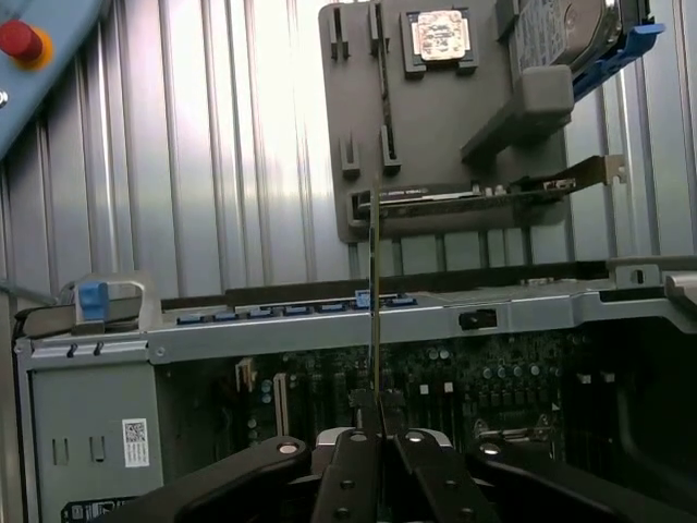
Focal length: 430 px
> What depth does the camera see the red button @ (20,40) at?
0.336 meters
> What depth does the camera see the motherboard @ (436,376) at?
0.369 meters
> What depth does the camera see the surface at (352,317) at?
0.222 meters
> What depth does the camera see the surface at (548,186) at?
0.318 meters
